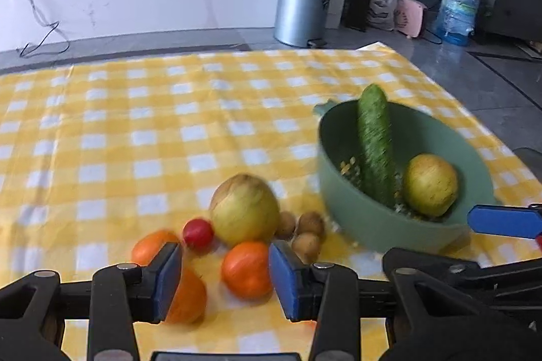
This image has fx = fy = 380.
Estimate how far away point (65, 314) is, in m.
0.092
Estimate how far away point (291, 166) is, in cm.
43.5
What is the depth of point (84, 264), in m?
0.311
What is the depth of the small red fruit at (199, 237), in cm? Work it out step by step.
True size ~ 2.9 cm
Endpoints: (191, 219), (205, 249)
Size in pixels = sqrt((205 - 191)**2 + (249 - 219)**2) = 33 px
Depth = focal length * true size / size in pixels = 380 * 2.9 / 33 = 33.4 cm
